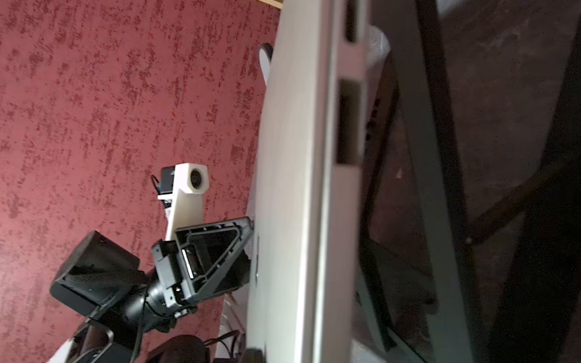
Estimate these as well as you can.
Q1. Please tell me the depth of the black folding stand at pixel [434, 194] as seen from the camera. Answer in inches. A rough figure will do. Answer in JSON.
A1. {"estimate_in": 5}

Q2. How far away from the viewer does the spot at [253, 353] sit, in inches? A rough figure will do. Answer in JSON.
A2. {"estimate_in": 4}

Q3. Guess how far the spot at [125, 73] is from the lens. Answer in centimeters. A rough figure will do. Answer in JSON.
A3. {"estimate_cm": 73}

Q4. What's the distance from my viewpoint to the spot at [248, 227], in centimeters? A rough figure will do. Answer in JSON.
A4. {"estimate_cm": 30}

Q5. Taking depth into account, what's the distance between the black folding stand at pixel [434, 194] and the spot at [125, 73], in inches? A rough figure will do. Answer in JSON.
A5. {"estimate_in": 30}

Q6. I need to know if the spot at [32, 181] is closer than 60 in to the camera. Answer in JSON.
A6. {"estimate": true}

